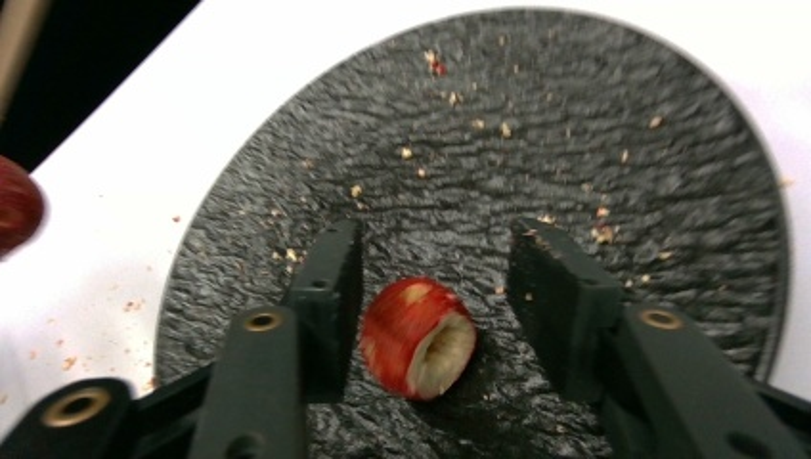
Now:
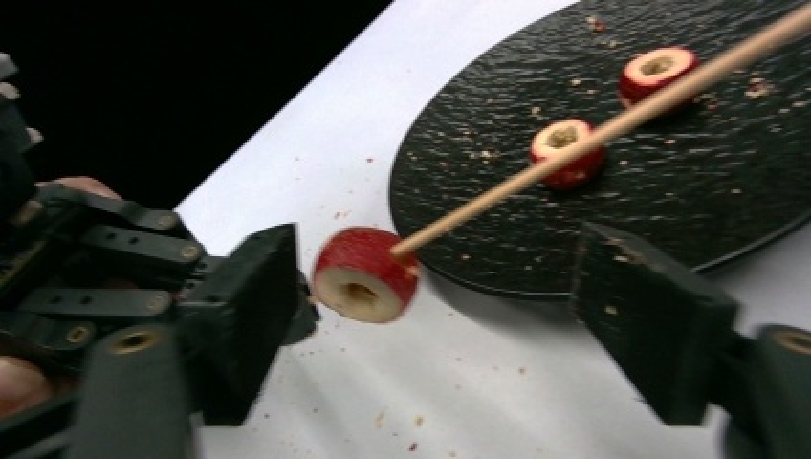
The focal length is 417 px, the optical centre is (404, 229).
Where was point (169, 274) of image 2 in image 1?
out of view
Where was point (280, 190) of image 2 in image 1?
[77, 241]
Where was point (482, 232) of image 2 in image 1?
hidden
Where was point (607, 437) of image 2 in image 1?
out of view
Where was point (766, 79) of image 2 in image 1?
[613, 214]
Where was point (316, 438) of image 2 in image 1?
out of view
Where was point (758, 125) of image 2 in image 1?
hidden
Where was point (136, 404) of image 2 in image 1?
on the gripper
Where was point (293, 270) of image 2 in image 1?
on the gripper
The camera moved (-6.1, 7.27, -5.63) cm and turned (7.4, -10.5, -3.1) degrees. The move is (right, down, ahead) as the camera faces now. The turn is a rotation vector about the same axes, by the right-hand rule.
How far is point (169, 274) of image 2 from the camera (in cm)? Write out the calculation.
Match in image 1: out of view, so can't triangulate
Estimated depth ~ 15.1 cm
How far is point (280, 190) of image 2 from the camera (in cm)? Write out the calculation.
Match in image 1: (77, 241)
Lens distortion: small
Corrected for the turn = (77, 241) rotated by (-7.4, 10.5, 3.1) degrees = (182, 277)
Parallax in x = 182 - 280 = -98 px
Pixels from centre = 182 - 404 = -222 px
Depth = (focal length * move right - pixels from centre * move ahead) / parallax = (417 * (-6.1) - (-222) * (-5.63)) / (-98) = (-2543.7 - 1249.86) / (-98) = -3793.56 / (-98) = 38.7 cm
